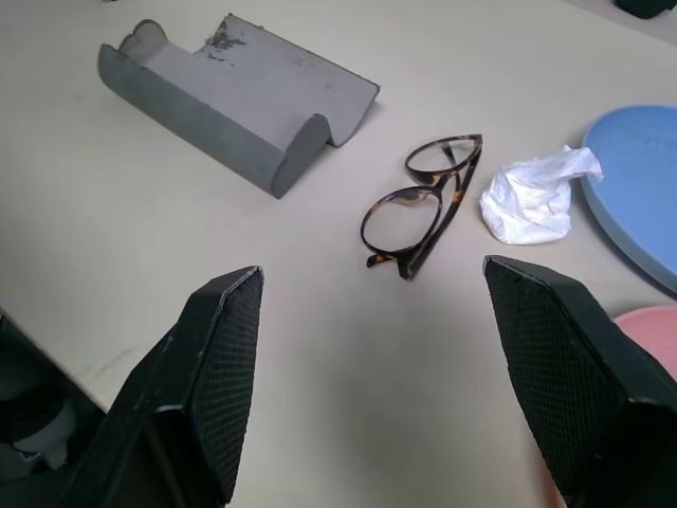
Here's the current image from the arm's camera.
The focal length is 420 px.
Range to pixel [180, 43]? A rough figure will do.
13 inches

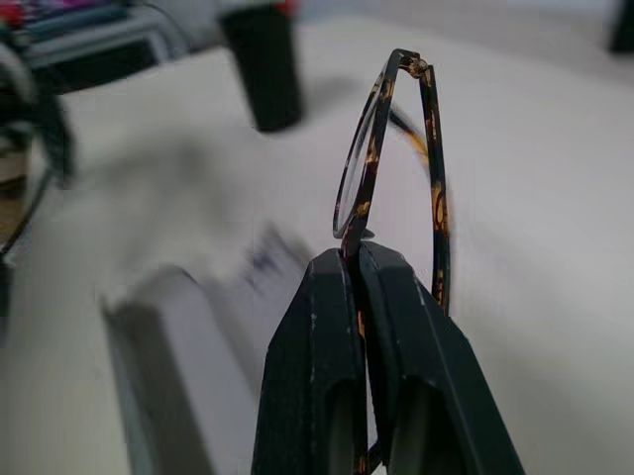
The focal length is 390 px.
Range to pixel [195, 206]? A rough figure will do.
14 inches

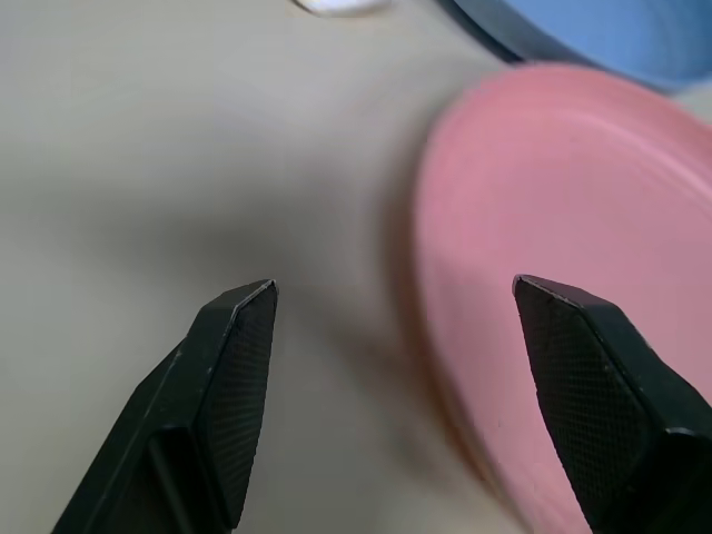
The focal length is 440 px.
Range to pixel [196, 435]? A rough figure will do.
2 inches

